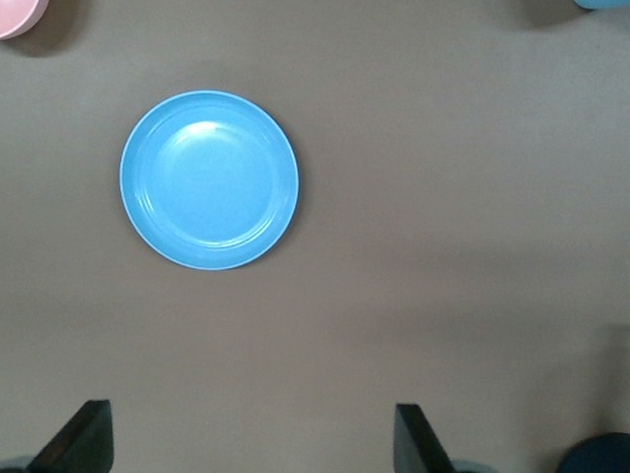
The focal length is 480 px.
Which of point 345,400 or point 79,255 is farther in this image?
point 345,400

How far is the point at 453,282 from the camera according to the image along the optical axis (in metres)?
0.579

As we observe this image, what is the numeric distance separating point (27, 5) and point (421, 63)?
42.6 centimetres

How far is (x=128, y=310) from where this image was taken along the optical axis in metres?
0.575

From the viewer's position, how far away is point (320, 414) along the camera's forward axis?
0.609 meters

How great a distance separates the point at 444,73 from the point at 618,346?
39.4 centimetres

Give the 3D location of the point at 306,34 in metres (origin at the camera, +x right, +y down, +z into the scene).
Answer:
(-0.009, -0.218, 0.519)

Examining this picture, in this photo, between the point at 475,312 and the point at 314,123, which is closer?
the point at 314,123

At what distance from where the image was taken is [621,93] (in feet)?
1.778

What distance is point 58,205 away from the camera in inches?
21.53

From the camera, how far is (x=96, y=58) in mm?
517

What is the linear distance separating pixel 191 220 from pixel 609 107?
48.4 centimetres

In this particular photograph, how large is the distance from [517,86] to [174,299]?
0.463 meters

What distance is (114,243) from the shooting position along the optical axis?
55.8cm

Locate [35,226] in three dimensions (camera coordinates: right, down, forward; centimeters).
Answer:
(-33.3, -1.2, 55.1)

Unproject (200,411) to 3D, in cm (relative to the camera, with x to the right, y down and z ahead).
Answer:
(-14.7, 22.4, 60.5)

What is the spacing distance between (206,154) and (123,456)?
0.412 metres

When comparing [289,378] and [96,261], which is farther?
[289,378]

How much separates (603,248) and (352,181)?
0.305 m

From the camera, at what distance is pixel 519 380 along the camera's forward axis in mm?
606

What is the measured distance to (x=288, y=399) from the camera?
60.4 centimetres
